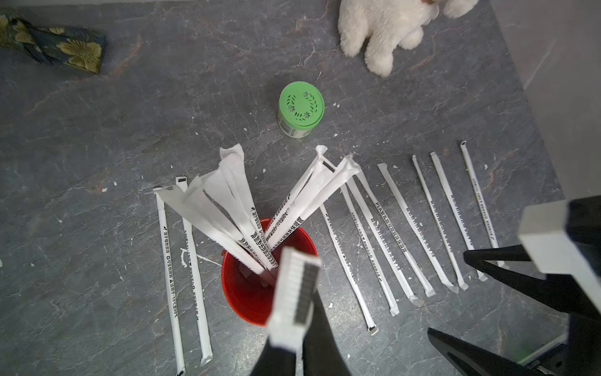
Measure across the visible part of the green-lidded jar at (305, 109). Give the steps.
True size: about 6.8 cm
Endpoints: (278, 109), (324, 110)
Size in pixels = sqrt((324 - 278)^2 + (110 - 109)^2) = 46 px
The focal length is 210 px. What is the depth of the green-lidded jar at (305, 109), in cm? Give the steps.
Distance from the camera = focal length * true size / size in pixels = 210 * 6.8 / 46 = 31.0 cm
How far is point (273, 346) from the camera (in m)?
0.063
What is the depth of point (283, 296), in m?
0.064
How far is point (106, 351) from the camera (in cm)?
25.8
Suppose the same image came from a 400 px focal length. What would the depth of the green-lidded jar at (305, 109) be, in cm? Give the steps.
Distance from the camera = focal length * true size / size in pixels = 400 * 6.8 / 46 = 59.1 cm
